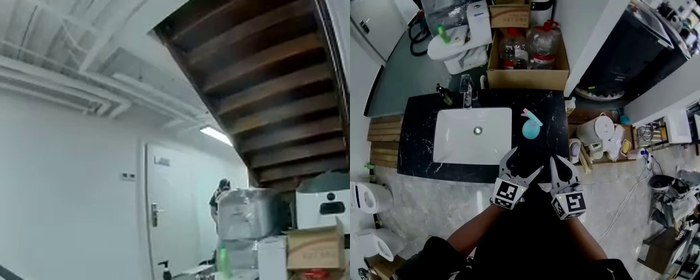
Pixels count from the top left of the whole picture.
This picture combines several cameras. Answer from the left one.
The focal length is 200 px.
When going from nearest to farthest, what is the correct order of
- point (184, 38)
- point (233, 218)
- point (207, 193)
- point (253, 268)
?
point (253, 268) < point (233, 218) < point (184, 38) < point (207, 193)

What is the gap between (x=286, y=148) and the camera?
2126 millimetres

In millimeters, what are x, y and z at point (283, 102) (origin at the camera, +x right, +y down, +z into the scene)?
(996, -415, 1824)

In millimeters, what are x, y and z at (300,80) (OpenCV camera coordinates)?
(1007, -570, 1551)

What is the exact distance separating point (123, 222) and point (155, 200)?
1.858 feet

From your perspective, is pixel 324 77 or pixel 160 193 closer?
pixel 324 77

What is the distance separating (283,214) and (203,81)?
1.49 m

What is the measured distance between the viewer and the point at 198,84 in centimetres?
204.4

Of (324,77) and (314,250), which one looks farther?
(324,77)

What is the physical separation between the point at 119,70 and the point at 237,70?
139.9 centimetres

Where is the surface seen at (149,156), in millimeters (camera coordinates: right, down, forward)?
(-372, 227, 3129)

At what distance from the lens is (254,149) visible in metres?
2.23

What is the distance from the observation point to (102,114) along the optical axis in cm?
285.3

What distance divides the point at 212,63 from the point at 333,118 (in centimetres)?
126.8

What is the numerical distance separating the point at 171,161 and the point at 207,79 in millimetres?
1628

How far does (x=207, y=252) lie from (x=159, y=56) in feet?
9.62

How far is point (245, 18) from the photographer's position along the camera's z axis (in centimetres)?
157.5

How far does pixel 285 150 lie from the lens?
213.2cm

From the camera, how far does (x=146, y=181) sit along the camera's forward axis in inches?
116.47

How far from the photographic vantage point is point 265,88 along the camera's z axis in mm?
1789

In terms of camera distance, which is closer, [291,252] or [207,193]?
[291,252]

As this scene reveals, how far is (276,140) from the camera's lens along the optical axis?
2038 mm

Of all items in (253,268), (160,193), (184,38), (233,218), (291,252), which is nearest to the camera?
(291,252)
